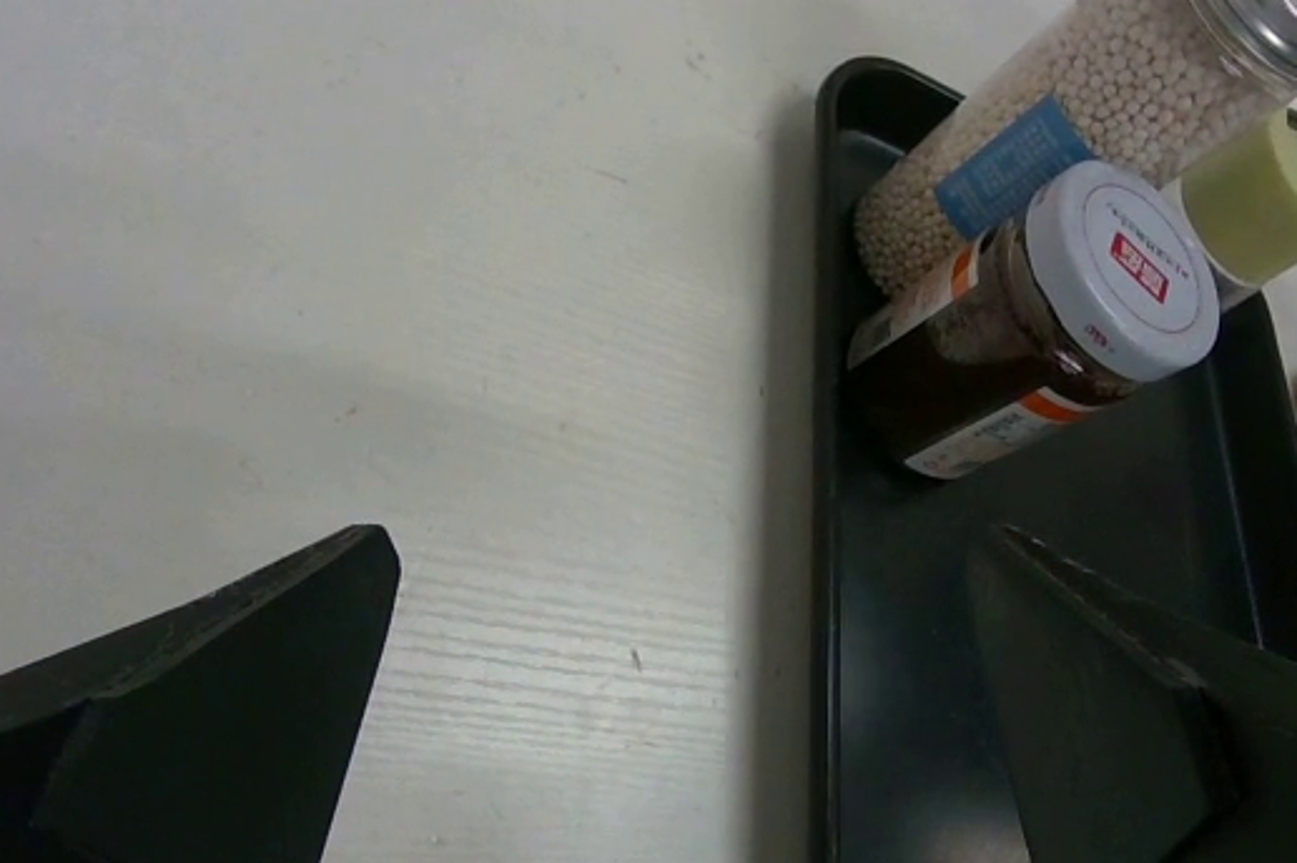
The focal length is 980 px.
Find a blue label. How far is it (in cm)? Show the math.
Pixel: (1039, 144)
Edge pixels: (946, 215), (1070, 126)
Span in the image = √((1070 - 946)² + (215 - 126)²) = 153 px
Real span ≈ 4.7 cm
Depth = focal length × real span / span in the image = 980 × 4.7 / 153 = 30.1 cm
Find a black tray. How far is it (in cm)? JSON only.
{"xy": [1180, 495], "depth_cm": 39.0}
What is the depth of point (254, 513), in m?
0.220
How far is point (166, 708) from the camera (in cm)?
9.2
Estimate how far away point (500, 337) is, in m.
0.266
